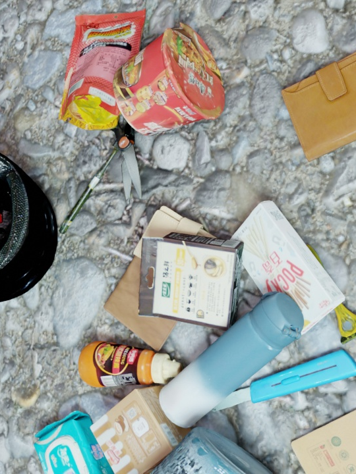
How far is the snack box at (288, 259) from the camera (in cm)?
76.2
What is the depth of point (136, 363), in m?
0.821
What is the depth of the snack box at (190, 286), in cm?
79.9
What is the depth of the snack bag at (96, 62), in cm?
92.4
